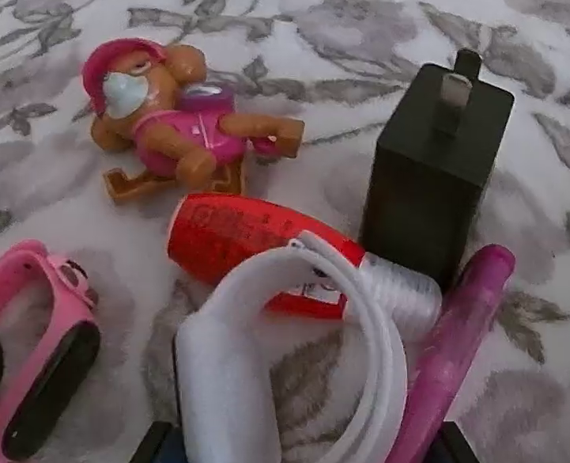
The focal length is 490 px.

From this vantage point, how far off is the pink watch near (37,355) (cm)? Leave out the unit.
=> 11.3
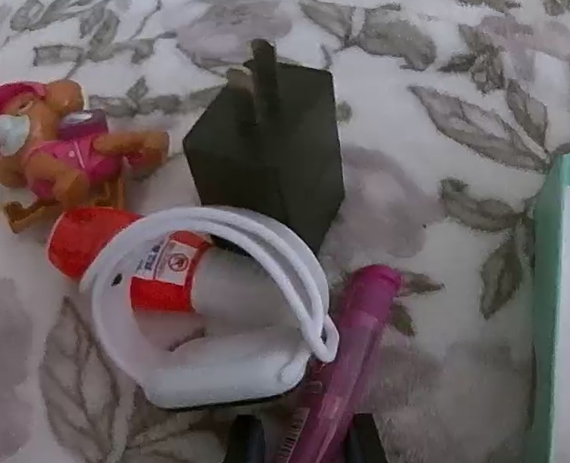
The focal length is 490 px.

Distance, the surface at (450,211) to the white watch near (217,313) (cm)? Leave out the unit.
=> 8.2
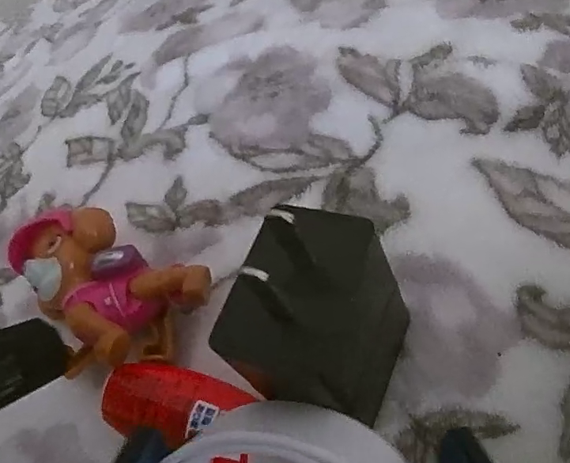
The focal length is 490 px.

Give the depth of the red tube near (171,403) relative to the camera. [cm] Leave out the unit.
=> 12.5
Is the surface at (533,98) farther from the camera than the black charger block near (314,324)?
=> Yes
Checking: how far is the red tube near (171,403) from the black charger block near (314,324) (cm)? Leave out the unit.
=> 5.6
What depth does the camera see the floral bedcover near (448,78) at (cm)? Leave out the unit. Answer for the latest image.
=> 17.6
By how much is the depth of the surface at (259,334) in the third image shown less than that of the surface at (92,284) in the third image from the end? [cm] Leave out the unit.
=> 4.8
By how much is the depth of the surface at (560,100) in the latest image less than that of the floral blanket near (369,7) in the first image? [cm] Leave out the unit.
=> 6.3
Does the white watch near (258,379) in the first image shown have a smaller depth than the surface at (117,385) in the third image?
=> Yes
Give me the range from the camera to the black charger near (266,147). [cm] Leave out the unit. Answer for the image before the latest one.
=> 11.0
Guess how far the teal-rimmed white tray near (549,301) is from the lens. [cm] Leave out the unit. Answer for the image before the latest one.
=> 10.9
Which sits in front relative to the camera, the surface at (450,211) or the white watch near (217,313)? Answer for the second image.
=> white watch near (217,313)
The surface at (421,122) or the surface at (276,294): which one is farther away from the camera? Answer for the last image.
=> surface at (421,122)
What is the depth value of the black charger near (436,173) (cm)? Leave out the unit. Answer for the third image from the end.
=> 10.1
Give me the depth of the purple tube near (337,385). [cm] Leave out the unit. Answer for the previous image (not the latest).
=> 11.7
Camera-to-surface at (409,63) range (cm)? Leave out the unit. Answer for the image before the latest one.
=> 19.5
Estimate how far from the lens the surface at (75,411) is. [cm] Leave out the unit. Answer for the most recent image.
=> 15.6
